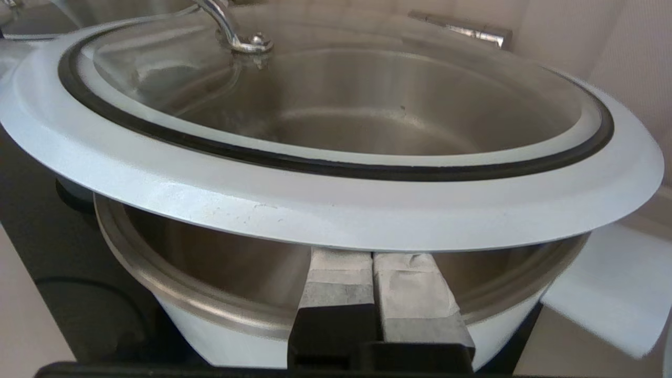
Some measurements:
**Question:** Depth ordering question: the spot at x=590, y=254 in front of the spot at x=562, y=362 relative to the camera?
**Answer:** yes

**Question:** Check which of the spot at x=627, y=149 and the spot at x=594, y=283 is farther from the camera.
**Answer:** the spot at x=594, y=283

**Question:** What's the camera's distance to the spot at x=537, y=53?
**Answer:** 33.1 centimeters

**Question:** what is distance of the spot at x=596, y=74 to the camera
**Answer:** 30.5 centimeters

